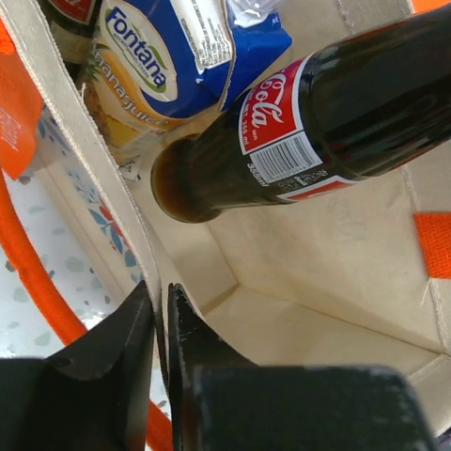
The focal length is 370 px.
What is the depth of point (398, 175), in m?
0.195
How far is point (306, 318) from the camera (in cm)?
30.2
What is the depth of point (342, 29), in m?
0.180
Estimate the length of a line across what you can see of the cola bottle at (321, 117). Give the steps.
True size ≈ 5.4 cm
Edges: (301, 60), (347, 186)
Apparent size = √((347 − 301)² + (186 − 60)²) = 134 px
